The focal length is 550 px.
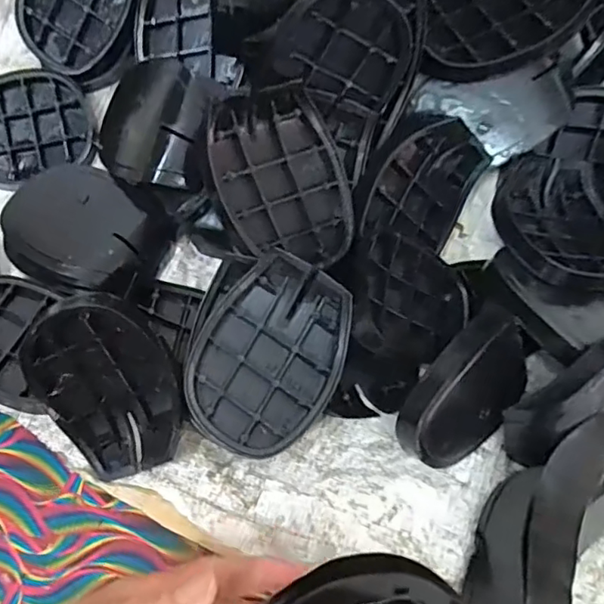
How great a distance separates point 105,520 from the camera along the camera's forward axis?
334 millimetres

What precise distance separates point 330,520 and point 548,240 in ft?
0.831

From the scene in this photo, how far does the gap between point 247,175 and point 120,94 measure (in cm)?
15.2

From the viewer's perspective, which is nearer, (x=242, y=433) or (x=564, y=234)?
(x=242, y=433)

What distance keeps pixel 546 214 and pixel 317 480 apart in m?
0.269

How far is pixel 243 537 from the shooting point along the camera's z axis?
342mm

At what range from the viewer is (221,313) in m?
0.353

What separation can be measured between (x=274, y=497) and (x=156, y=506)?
0.257 feet

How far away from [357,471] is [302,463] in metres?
0.037

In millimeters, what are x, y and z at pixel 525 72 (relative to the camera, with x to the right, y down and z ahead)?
(155, -164, 461)

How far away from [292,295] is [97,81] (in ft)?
0.822

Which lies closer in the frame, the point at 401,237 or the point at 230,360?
the point at 230,360

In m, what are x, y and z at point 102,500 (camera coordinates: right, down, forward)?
(-0.135, 0.134, 0.339)

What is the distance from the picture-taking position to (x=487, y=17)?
442 mm

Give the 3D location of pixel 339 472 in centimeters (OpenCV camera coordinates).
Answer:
(2.3, 11.7, 37.4)

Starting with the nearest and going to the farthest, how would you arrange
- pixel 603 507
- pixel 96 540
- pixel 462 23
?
pixel 96 540 → pixel 603 507 → pixel 462 23

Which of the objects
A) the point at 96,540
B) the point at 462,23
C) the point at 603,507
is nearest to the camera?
the point at 96,540

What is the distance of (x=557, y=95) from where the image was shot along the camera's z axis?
470 millimetres

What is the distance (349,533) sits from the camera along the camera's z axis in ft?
1.144

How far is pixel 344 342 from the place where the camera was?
35.4 centimetres

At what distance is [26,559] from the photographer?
1.015ft

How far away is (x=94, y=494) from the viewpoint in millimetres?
339
